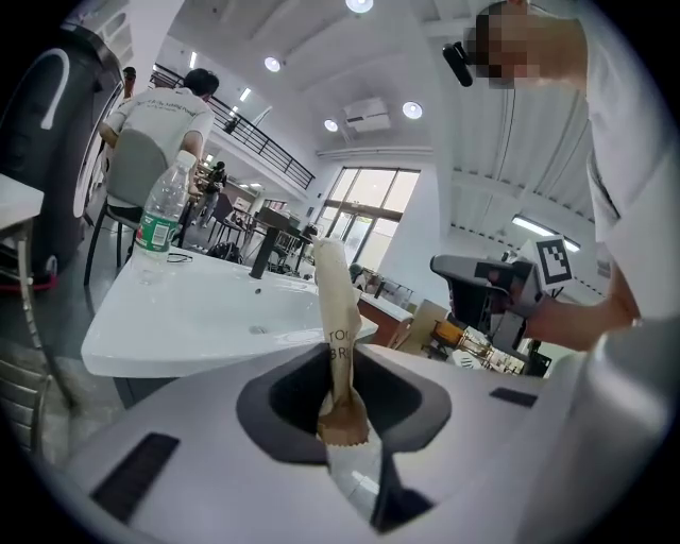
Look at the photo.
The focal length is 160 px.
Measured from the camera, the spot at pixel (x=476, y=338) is 9 feet away.
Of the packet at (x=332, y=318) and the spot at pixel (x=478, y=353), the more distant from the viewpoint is the spot at pixel (x=478, y=353).
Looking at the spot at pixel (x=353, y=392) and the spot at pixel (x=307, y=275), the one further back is the spot at pixel (x=307, y=275).
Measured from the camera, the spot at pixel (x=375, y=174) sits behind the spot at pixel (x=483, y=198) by 10 feet.
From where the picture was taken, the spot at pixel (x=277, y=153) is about 16 feet away.
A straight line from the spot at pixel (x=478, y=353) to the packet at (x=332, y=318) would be 14 feet long.
